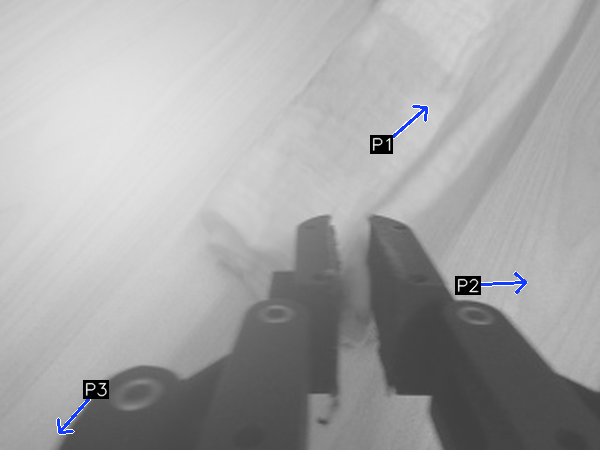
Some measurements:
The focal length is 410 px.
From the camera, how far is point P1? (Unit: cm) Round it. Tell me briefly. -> The estimated depth of point P1 from the camera is 14 cm.
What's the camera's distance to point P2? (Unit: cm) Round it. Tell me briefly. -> The estimated depth of point P2 from the camera is 14 cm.
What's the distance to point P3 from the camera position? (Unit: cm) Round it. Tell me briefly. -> The estimated depth of point P3 from the camera is 12 cm.
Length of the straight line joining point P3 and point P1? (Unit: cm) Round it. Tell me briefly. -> The actual distance between point P3 and point P1 is close to 16 cm.
